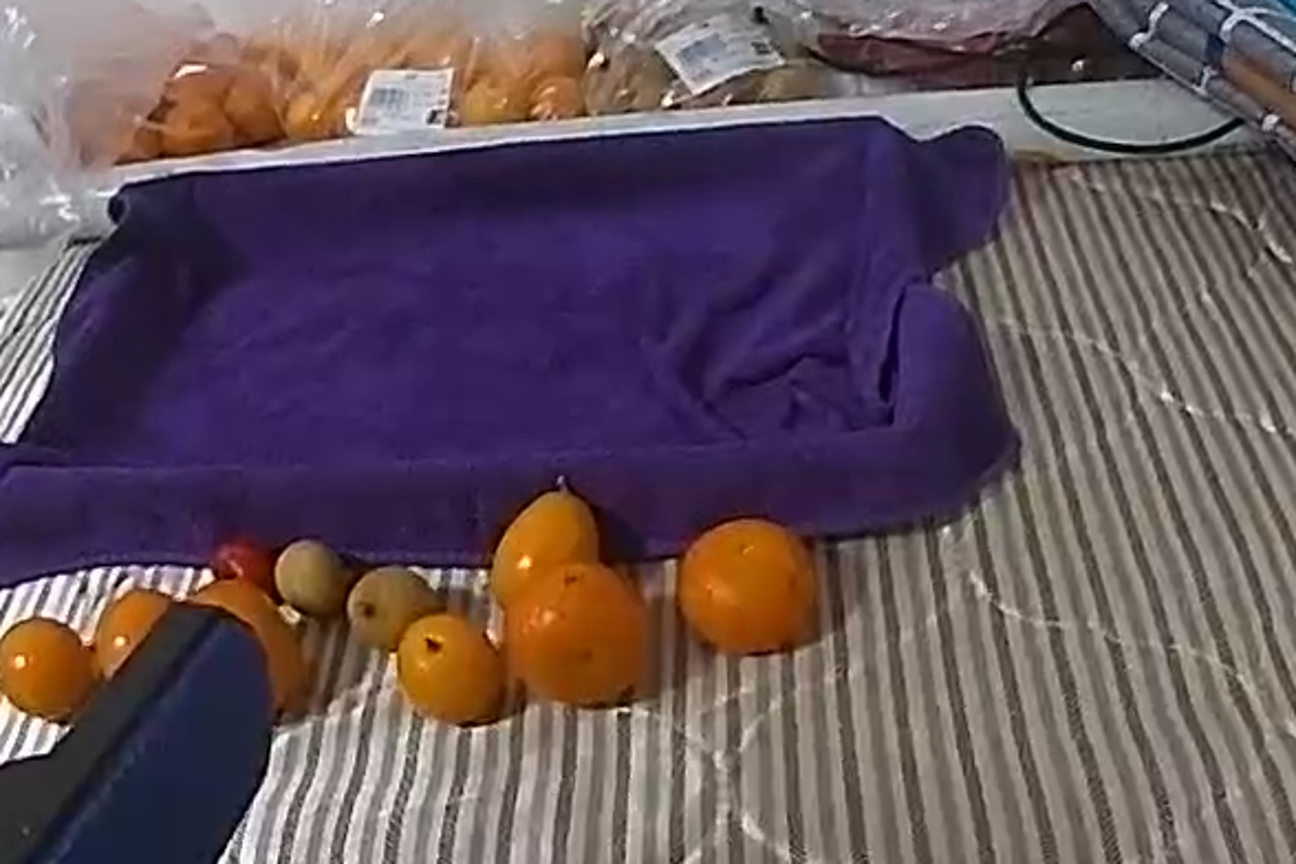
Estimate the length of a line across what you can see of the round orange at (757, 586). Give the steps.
Physical size ≈ 4.0 cm
Endpoints: (677, 586), (816, 586)
Size in the image = 816 - 677 = 139 px
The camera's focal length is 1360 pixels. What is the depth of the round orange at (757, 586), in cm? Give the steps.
Distance from the camera = focal length × physical size / size in the image = 1360 × 4.0 / 139 = 39.1 cm
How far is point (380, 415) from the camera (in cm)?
48.4
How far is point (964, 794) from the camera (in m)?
0.340
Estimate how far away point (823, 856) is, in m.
0.326
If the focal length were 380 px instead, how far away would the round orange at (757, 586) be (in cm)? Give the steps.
Distance from the camera = focal length × physical size / size in the image = 380 × 4.0 / 139 = 10.9 cm
